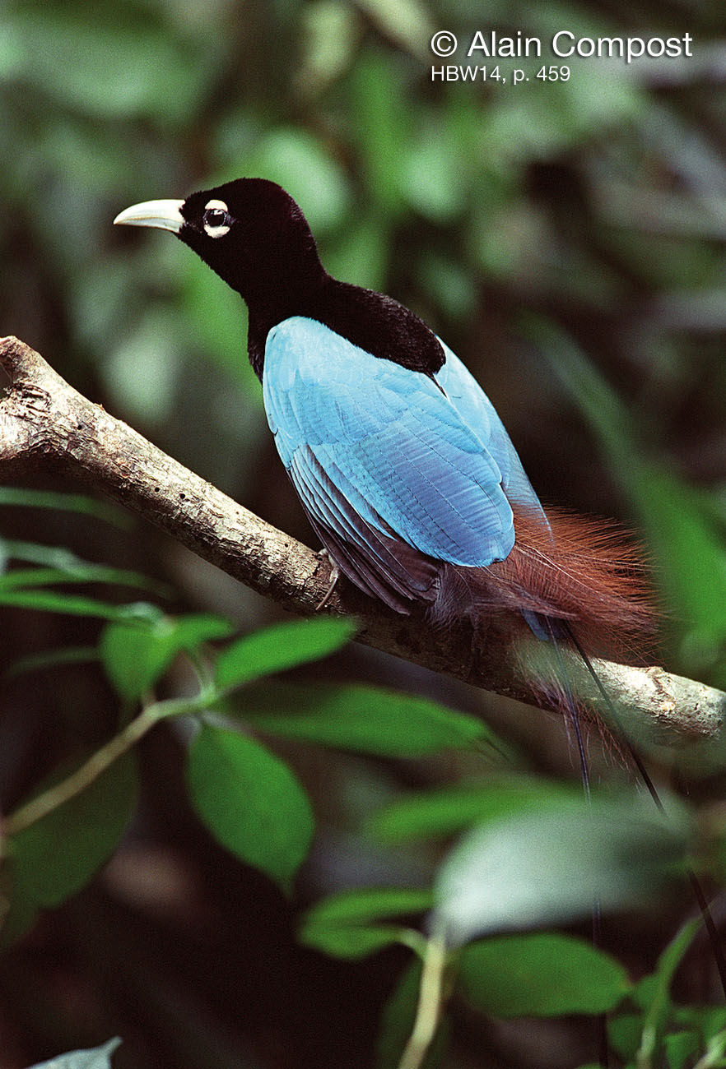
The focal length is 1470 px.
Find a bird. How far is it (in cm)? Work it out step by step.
Position in the image: (401, 442)
Edge pixels: (187, 199), (589, 652)
Apparent span = √((589 - 187)² + (652 - 199)²) = 606 px
True span ≈ 25.6 cm
Depth = focal length · true span / apparent span = 1470 · 25.6 / 606 = 62.1 cm
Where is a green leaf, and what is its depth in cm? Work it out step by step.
Position in the image: (362, 719)
Edge pixels: (244, 705), (493, 737)
Apparent span = √((493 - 244)² + (737 - 705)²) = 251 px
True span ≈ 11.3 cm
Depth = focal length · true span / apparent span = 1470 · 11.3 / 251 = 66.2 cm
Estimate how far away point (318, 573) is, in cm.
62.7
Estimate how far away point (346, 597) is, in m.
0.63
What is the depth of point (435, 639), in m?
0.61
